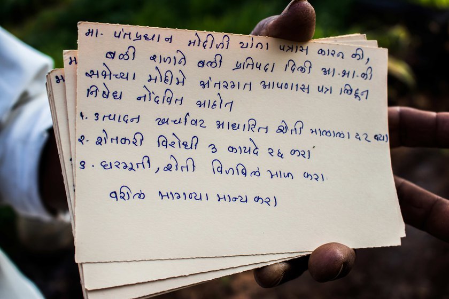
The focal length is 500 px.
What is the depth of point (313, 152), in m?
0.233
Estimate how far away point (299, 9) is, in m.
0.226
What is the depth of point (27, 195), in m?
0.271
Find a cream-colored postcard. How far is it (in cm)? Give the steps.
Pixel: (227, 146)
Edge pixels: (77, 138), (387, 154)
Size in pixels = √((387 - 77)² + (154 - 138)²) = 310 px
True size ≈ 13.9 cm
Depth = focal length × true size / size in pixels = 500 × 13.9 / 310 = 22.4 cm
